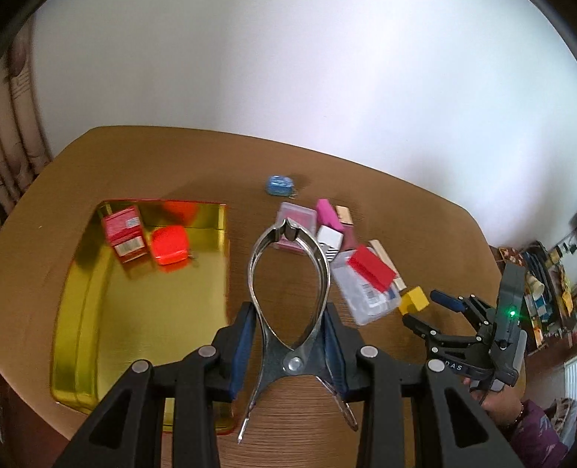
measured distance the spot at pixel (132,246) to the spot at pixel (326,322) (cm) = 24.7
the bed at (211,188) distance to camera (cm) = Not in view.
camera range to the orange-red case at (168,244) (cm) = 25.4
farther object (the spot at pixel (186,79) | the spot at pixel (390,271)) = spot at pixel (186,79)
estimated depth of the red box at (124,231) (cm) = 21.6
